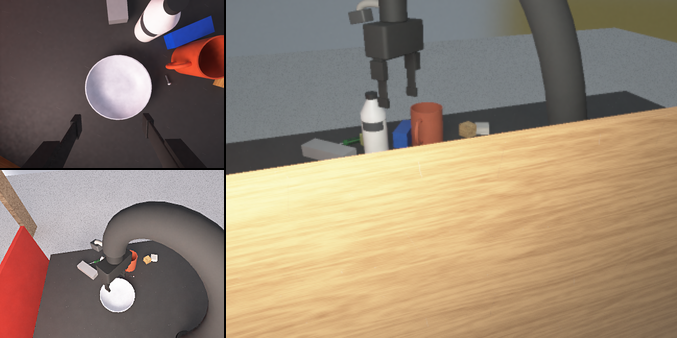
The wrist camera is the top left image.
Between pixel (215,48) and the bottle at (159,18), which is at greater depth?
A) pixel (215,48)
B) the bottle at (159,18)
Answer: A
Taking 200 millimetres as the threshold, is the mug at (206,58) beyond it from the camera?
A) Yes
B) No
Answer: A
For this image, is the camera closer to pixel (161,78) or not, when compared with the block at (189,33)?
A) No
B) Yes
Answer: A
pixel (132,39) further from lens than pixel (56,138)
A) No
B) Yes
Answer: A
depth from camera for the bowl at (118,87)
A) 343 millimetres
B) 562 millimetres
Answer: A
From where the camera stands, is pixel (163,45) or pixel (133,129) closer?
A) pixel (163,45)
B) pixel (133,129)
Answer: A
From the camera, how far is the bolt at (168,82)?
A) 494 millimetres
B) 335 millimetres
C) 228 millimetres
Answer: B
